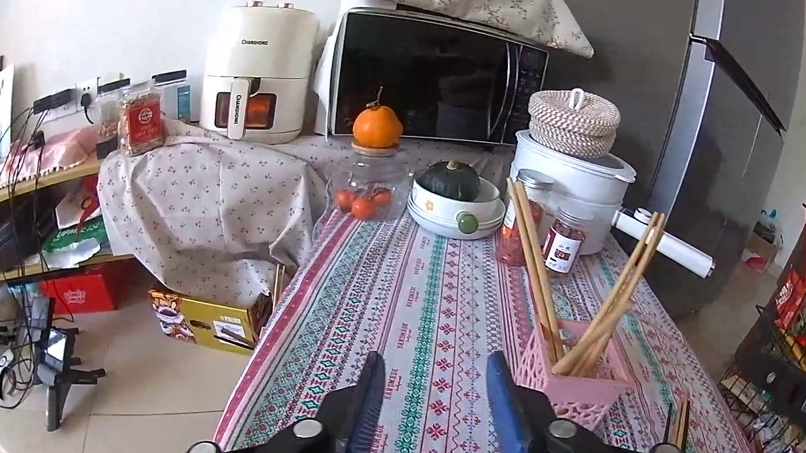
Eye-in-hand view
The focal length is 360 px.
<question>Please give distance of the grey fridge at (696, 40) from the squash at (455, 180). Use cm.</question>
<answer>60.7 centimeters.</answer>
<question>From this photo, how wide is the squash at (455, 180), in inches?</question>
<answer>4.0 inches.</answer>
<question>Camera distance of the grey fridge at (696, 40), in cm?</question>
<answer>46.0 centimeters.</answer>
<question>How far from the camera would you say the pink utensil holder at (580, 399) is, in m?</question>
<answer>0.250 meters.</answer>
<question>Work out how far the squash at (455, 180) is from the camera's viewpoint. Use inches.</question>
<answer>22.5 inches.</answer>
